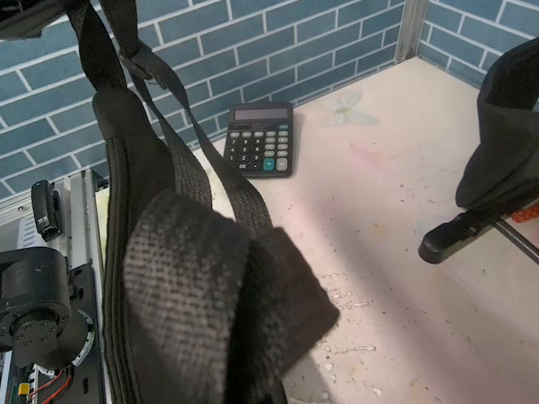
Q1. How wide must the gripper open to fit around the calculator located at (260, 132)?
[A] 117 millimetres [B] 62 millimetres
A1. [A]

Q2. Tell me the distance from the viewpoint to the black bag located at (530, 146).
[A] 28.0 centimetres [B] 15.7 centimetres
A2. [A]

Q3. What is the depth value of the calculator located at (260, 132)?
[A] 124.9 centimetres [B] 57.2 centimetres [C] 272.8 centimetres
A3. [B]

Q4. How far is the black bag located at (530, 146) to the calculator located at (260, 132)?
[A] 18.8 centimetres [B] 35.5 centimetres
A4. [B]

